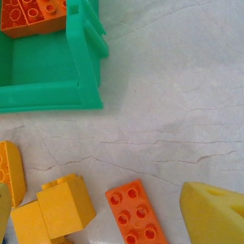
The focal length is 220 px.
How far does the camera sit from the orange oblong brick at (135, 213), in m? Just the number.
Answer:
0.172
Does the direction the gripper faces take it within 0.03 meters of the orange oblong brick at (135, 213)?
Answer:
no
